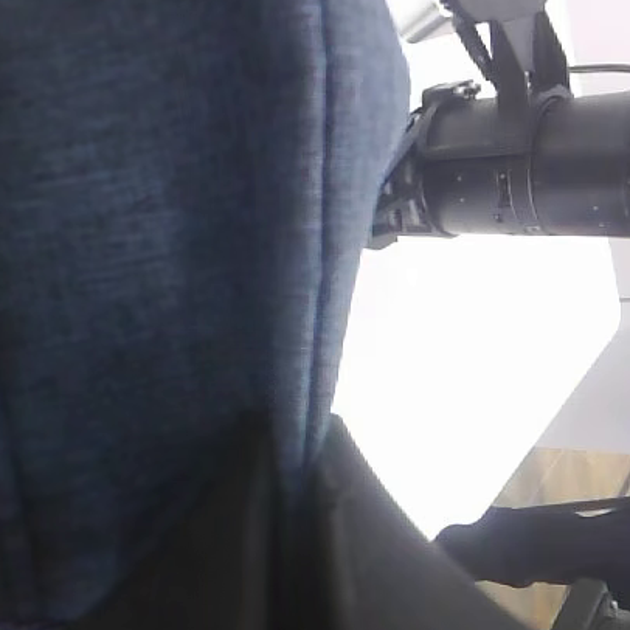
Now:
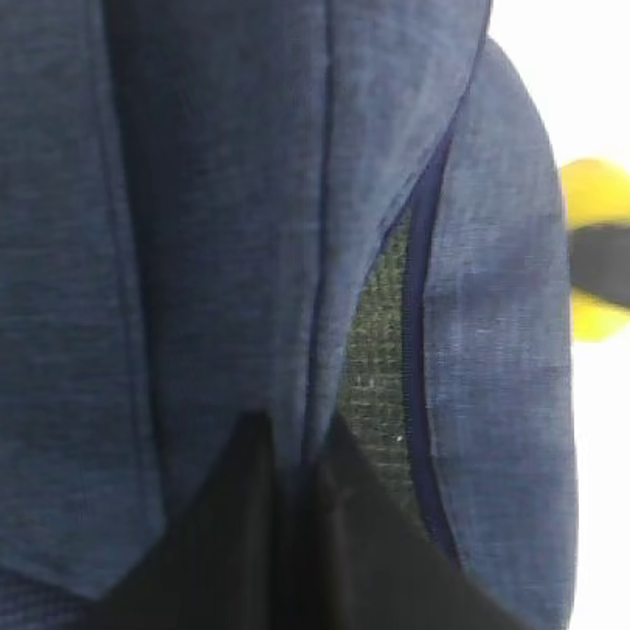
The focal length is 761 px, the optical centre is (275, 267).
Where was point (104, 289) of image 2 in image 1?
out of view
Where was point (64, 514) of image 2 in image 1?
out of view
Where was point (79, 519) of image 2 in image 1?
out of view
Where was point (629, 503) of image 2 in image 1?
[515, 320]
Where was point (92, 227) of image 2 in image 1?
out of view
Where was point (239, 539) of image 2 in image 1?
on the gripper
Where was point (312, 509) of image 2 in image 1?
on the gripper
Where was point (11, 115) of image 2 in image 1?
out of view
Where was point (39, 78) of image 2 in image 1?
out of view
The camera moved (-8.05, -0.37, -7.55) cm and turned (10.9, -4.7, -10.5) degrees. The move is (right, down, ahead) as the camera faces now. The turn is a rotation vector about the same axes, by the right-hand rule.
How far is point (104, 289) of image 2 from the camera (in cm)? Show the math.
Same point in image 1: out of view, so can't triangulate
Estimated depth ≈ 13.1 cm
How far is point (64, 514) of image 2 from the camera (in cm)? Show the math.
Same point in image 1: out of view, so can't triangulate
Estimated depth ≈ 12.8 cm
